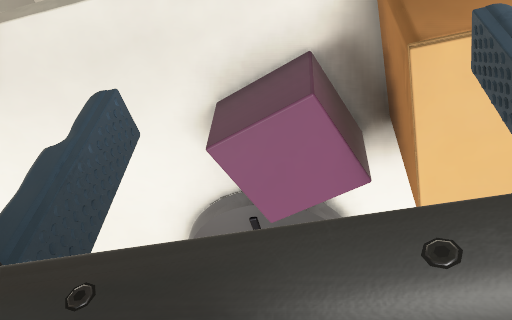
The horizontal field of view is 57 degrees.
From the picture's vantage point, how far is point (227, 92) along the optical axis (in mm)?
382

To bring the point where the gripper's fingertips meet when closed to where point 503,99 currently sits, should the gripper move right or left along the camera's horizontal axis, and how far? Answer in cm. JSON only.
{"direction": "right", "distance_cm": 5.2}

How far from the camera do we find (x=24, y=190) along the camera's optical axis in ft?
0.39

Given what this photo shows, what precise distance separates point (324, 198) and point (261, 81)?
0.10 meters

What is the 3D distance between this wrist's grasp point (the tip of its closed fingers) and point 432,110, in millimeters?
114

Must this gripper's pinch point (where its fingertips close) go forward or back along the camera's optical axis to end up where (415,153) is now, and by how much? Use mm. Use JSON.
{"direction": "forward", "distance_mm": 108}

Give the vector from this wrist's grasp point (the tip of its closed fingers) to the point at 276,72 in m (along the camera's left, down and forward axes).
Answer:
(-0.006, -0.041, 0.209)

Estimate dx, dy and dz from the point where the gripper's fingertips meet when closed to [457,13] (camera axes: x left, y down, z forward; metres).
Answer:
(-0.089, -0.046, 0.079)

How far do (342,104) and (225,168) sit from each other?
0.351 feet

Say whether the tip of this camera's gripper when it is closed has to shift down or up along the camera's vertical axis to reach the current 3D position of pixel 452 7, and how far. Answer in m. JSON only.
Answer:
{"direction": "up", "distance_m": 0.051}

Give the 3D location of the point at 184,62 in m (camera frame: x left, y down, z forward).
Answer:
(0.056, -0.077, 0.367)

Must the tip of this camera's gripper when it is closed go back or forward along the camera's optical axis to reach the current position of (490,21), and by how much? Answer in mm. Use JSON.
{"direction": "back", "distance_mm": 26}

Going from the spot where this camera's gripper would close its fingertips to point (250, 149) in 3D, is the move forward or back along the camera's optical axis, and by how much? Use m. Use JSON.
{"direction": "forward", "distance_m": 0.185}

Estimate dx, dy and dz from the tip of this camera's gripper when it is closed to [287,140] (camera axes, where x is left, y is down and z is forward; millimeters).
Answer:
(-12, 12, 178)

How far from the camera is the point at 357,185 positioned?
1.149 feet

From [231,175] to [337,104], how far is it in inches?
3.80

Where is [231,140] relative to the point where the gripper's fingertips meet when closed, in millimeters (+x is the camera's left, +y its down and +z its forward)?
(27, 12, 181)

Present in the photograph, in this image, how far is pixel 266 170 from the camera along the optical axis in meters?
0.35

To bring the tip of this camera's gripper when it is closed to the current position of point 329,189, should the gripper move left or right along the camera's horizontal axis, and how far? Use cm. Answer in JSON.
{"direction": "right", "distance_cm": 4.6}

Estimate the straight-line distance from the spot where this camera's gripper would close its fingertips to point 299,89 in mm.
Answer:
170
